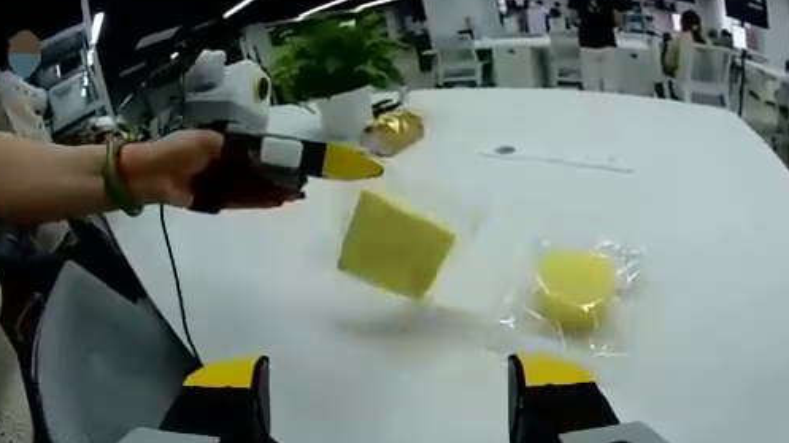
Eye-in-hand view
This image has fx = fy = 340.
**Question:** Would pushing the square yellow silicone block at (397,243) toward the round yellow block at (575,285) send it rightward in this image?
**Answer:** Yes.

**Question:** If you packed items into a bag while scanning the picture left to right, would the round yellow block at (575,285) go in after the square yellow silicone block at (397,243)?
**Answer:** Yes.

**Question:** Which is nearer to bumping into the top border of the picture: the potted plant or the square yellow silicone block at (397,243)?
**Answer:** The potted plant.

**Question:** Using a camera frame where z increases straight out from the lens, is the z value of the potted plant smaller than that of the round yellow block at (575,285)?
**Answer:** No.

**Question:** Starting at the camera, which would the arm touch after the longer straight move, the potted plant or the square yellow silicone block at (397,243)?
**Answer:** The potted plant.

